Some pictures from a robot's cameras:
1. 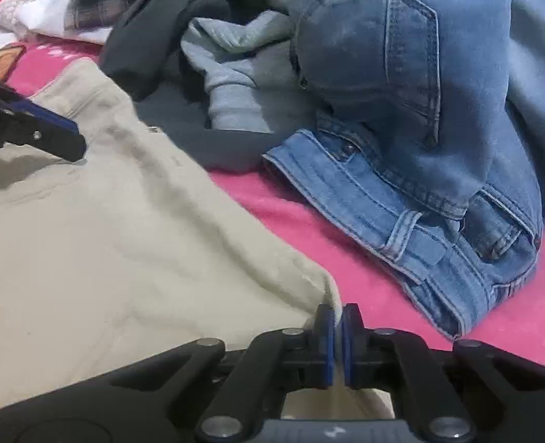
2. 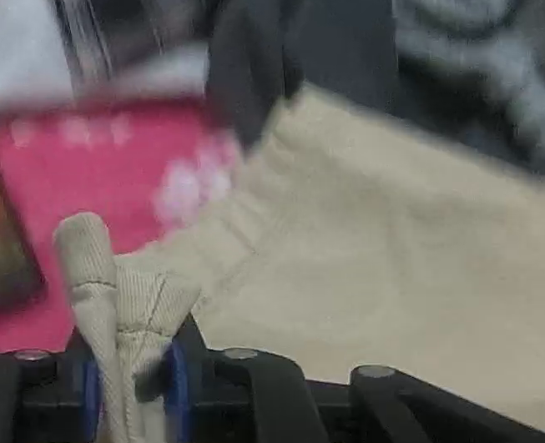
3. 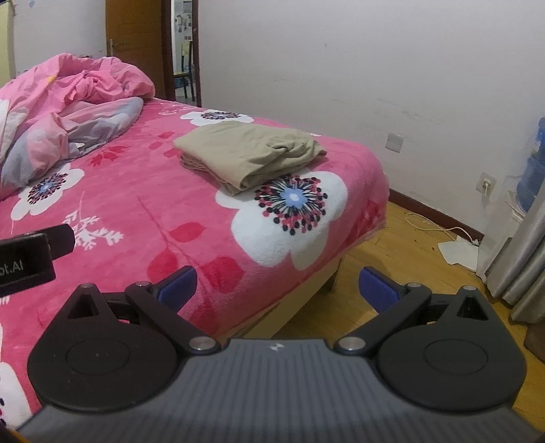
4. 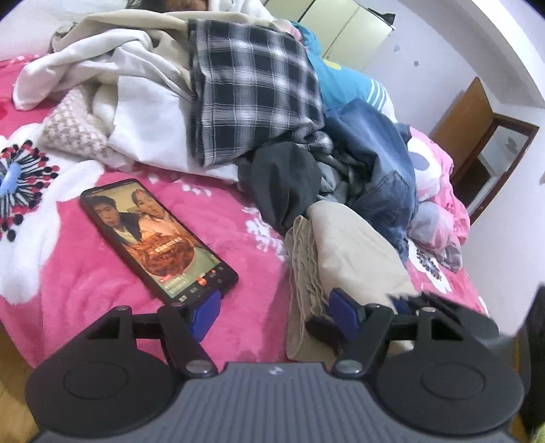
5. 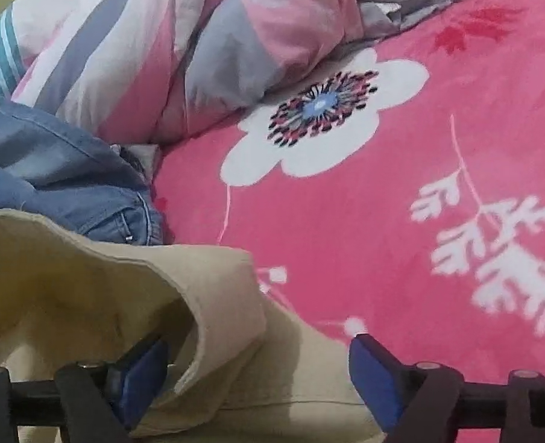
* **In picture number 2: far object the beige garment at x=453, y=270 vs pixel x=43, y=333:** Pixel x=43, y=333.
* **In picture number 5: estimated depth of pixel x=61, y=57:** 546 mm.
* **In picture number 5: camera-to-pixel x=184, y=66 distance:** 569 mm.
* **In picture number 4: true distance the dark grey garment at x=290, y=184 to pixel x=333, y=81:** 417 mm.
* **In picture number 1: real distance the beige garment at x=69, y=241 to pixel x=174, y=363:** 136 mm.
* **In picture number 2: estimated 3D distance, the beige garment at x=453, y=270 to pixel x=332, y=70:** 133 mm.
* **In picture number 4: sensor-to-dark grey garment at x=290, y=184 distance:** 339 mm.
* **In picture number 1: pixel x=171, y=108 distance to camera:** 315 mm.
